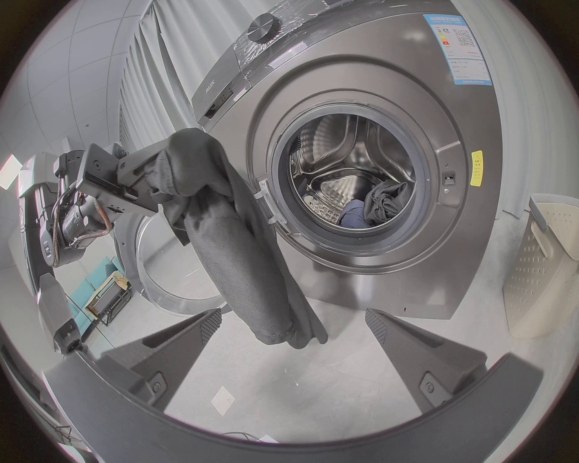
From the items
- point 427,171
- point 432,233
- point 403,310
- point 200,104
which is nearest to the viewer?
point 427,171

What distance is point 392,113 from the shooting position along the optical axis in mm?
171

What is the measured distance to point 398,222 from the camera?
1.000 ft

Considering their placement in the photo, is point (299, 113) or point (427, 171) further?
point (299, 113)

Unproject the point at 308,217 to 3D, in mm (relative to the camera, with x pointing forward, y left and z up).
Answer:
(449, -54, 39)

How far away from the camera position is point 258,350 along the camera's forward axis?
21.30 inches

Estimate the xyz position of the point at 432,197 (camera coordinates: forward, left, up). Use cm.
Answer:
(20.6, -24.2, 5.7)

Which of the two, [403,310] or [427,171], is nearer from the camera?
[427,171]

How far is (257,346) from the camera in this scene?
0.56m

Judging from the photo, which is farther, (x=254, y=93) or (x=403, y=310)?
(x=403, y=310)

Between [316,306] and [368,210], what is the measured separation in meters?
0.45

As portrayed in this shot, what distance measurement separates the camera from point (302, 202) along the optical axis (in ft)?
1.49

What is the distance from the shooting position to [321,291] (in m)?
0.56

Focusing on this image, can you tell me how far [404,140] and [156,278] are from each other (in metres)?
0.62

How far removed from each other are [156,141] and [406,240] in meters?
2.18

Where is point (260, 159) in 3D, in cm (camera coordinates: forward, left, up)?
(35.4, 7.1, 17.3)

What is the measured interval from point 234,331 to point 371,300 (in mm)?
637

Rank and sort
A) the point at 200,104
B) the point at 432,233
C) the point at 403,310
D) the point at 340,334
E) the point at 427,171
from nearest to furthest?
the point at 427,171, the point at 432,233, the point at 200,104, the point at 403,310, the point at 340,334

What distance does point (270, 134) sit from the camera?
0.977 feet

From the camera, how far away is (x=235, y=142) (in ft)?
1.12

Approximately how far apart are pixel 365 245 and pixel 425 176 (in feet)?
0.66

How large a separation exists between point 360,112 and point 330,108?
0.157 feet

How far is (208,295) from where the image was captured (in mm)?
424
